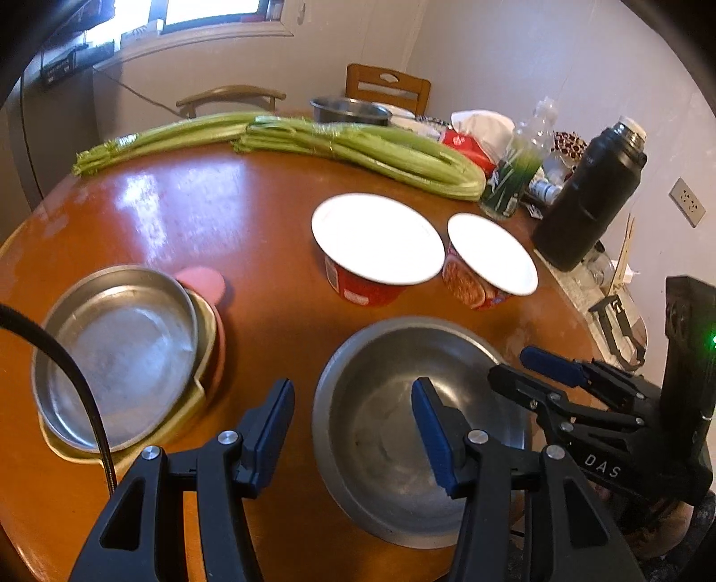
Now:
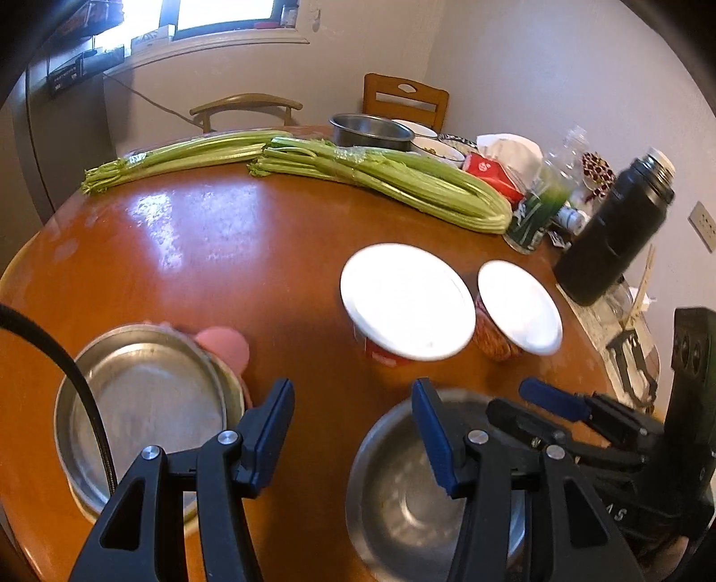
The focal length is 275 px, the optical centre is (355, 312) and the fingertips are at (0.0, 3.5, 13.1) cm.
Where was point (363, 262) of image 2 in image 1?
[335, 209]
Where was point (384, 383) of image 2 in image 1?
[357, 325]
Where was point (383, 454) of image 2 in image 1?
[355, 391]
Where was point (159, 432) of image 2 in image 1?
[132, 366]
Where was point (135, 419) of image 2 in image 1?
[111, 355]
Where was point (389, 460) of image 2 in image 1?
[362, 396]
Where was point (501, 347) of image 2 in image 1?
[476, 291]
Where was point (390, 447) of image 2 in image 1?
[362, 381]
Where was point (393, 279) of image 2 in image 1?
[363, 222]
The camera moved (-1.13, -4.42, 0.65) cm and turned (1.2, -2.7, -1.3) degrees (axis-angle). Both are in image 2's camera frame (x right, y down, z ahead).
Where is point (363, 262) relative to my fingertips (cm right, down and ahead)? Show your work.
In image 1: (335, 209)
Lens distortion: too large to triangulate
Depth ≈ 21.7 cm
Right of the camera = (x - centre x) × depth / focal length = (363 - 355) × 21.7 / 275 = 0.6 cm
Down from the camera = (y - centre y) × depth / focal length = (262 - 312) × 21.7 / 275 = -3.9 cm
From the fingertips = (right, down, depth) - fingertips = (0.6, -3.9, 21.7) - (0.0, 3.5, 13.1) = (0.6, -7.4, 8.6) cm
Is that point where the fingertips would close? no
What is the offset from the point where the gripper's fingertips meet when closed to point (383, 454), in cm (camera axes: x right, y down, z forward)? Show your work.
In image 1: (355, 391)
Lens distortion: too large to triangulate
Depth ≈ 15.9 cm
Right of the camera ≈ 1.8 cm
Down from the camera ≈ 9.1 cm
From the fingertips = (right, down, depth) - fingertips = (1.8, 9.1, 15.9) - (0.0, 3.5, 13.1) = (1.8, 5.6, 2.8) cm
Is that point where the fingertips would close? no
